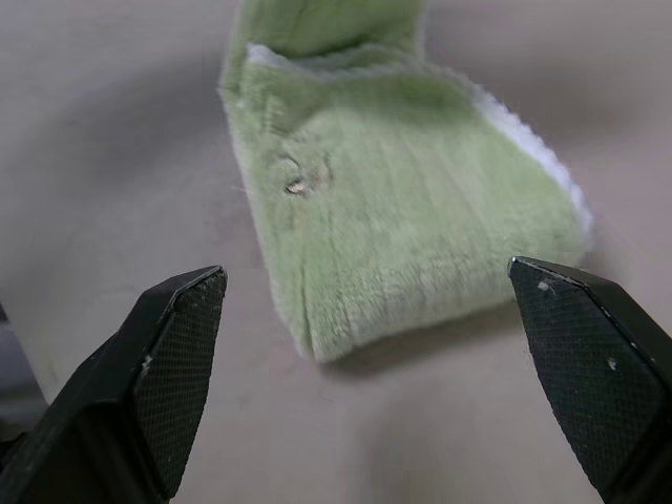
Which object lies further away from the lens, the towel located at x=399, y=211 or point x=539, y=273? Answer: towel located at x=399, y=211
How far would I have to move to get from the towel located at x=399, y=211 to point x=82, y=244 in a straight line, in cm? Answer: 16.8
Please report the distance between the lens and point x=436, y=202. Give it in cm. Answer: 15.1
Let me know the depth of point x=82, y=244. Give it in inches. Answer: 8.4
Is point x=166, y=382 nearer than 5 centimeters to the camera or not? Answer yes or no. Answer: No.
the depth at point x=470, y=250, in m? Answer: 0.139
